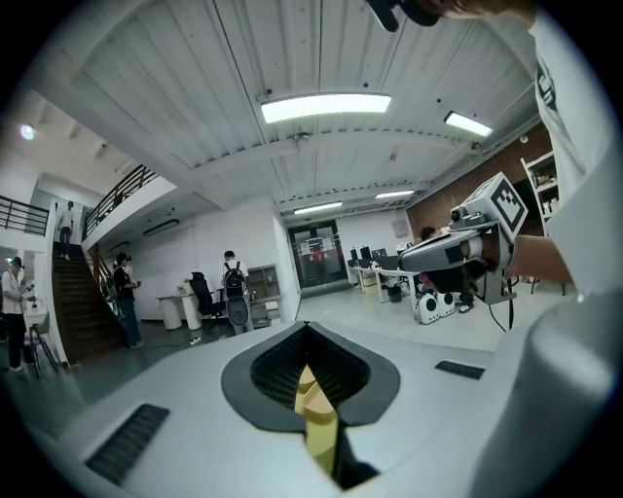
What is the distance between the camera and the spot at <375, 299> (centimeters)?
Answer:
around 325.0 centimeters
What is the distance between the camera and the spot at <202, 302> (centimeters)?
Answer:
around 220.4 centimeters
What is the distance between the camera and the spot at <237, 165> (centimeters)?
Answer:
around 174.2 centimeters
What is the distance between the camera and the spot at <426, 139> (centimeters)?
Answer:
around 173.6 centimeters
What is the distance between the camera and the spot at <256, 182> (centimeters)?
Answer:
around 256.6 centimeters
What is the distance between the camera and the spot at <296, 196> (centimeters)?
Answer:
around 353.3 centimeters
